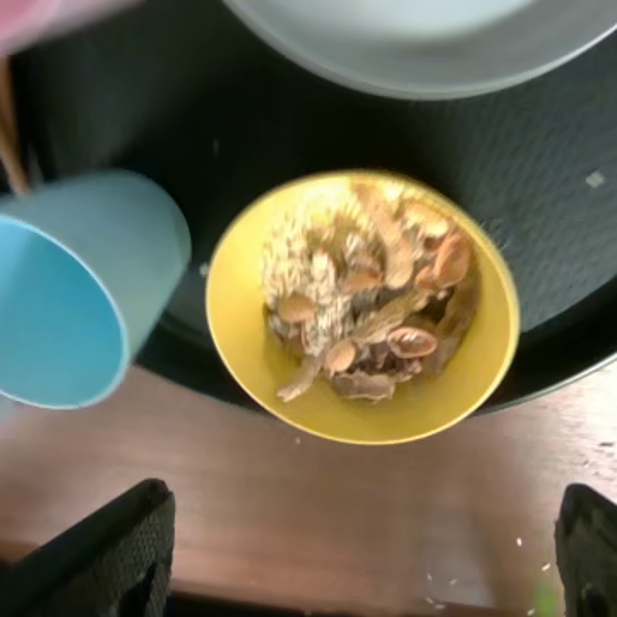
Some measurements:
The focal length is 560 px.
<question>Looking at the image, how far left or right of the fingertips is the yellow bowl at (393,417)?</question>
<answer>1.3 centimeters to the right</answer>
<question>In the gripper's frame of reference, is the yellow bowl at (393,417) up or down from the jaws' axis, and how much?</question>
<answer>7.5 centimeters down</answer>
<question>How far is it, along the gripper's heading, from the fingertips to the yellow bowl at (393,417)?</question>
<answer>around 13.2 centimeters</answer>
